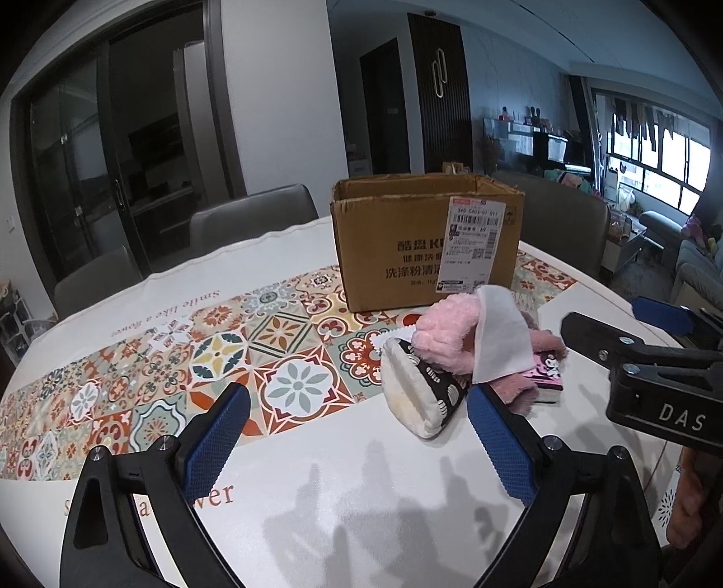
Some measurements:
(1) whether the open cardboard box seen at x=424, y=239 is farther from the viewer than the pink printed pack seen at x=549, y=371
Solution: Yes.
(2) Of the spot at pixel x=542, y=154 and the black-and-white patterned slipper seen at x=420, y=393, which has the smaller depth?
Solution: The black-and-white patterned slipper seen at x=420, y=393, it seems.
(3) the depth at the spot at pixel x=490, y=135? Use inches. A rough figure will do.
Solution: Estimated at 94in.
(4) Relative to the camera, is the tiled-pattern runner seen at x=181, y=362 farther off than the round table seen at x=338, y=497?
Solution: Yes.
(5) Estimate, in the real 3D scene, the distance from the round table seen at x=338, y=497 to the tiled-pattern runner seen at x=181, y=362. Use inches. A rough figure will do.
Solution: 11in or so.
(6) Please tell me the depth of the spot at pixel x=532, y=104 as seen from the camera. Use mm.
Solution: 2379mm or so.
